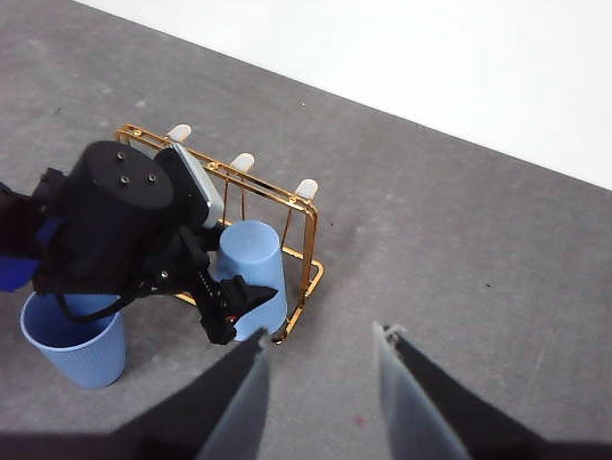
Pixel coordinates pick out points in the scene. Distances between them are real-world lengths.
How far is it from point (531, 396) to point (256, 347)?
21.69 inches

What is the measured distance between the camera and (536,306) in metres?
0.650

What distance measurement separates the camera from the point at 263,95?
88.1cm

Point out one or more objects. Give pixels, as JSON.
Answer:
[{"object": "rack", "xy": [301, 214]}, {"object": "upright cup", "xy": [73, 339]}]

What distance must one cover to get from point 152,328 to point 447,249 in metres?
0.394

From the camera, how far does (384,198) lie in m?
0.752

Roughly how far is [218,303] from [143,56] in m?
0.667

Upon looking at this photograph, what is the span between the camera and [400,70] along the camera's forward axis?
832 mm

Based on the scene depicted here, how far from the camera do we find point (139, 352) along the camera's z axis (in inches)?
22.16

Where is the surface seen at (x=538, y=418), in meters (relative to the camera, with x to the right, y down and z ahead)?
(0.256, 0.207, 0.552)

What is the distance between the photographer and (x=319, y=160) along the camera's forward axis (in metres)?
0.792

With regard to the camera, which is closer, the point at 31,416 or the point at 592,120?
the point at 31,416

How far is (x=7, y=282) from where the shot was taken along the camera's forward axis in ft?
1.098

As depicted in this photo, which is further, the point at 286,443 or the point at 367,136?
the point at 367,136

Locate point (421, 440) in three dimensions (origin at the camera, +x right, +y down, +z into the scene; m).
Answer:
(0.021, 0.039, 0.094)

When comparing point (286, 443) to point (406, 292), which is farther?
point (406, 292)

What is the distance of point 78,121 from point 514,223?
2.173 ft

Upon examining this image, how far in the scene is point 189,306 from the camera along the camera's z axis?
1.983 ft
